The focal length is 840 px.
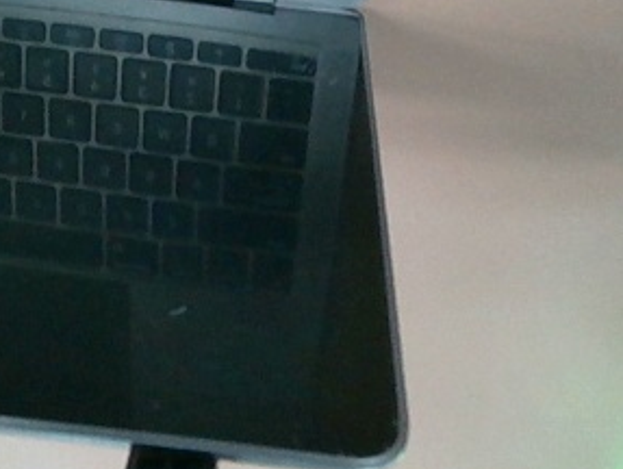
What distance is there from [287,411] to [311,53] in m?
0.153

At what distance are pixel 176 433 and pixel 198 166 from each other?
8.6cm

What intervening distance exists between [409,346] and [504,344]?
48 millimetres

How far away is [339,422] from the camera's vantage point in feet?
0.502

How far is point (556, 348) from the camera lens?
44.9cm

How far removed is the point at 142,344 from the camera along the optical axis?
0.164 meters

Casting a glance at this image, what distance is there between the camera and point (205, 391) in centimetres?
15.6

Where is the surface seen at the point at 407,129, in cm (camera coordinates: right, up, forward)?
(3.9, 4.4, 35.2)

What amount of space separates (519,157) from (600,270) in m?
0.082

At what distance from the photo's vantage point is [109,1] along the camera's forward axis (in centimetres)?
29.4

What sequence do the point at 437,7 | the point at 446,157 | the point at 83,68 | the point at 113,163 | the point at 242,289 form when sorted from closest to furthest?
the point at 242,289
the point at 113,163
the point at 83,68
the point at 437,7
the point at 446,157

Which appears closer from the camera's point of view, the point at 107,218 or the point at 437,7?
the point at 107,218

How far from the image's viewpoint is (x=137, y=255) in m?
0.185

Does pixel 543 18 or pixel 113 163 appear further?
pixel 543 18

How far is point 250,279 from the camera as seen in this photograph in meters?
0.182

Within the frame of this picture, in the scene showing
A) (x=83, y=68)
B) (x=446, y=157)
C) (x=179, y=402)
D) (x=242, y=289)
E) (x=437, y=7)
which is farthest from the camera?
(x=446, y=157)

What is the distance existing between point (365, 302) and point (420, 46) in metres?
0.172

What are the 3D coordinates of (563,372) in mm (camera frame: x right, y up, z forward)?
(131, -71, 461)

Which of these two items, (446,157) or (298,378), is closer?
(298,378)

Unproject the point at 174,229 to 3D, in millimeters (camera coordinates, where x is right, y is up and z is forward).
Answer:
(-32, 1, 193)

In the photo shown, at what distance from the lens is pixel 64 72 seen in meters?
0.248

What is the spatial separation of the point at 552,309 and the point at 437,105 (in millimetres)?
139

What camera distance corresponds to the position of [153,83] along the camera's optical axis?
24.9 centimetres
